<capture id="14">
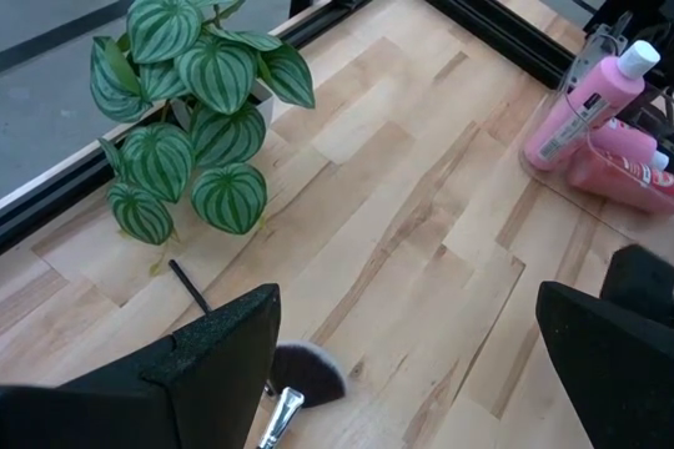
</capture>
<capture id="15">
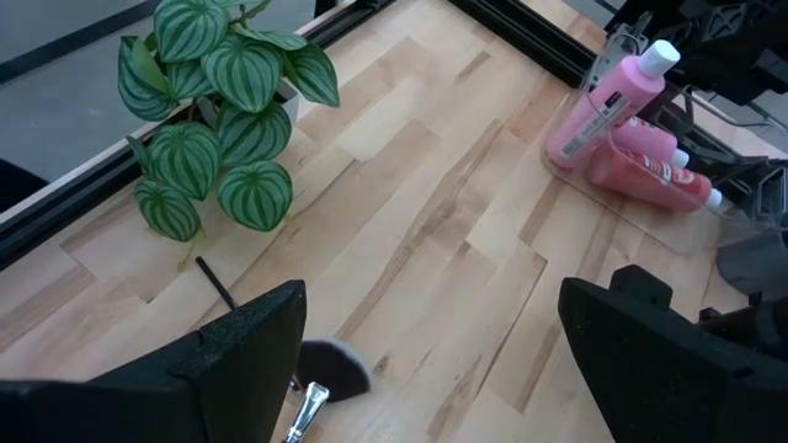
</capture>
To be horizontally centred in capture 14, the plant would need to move right.
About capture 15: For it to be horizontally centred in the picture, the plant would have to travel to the right.
